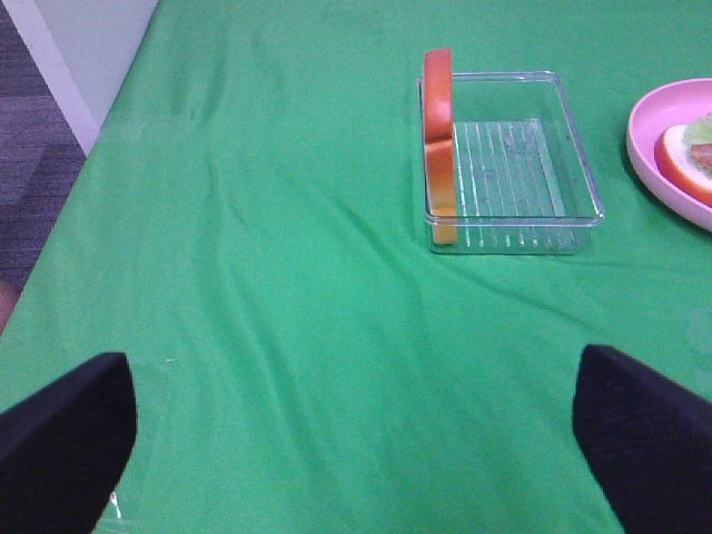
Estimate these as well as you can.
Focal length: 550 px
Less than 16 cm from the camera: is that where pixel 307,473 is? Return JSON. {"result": false}
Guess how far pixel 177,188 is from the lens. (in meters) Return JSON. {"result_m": 0.517}
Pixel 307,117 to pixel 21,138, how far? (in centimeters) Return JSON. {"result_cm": 165.4}
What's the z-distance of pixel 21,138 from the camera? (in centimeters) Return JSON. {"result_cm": 183.8}
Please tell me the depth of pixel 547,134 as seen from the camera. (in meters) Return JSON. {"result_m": 0.542}
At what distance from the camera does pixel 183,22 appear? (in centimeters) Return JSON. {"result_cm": 71.0}
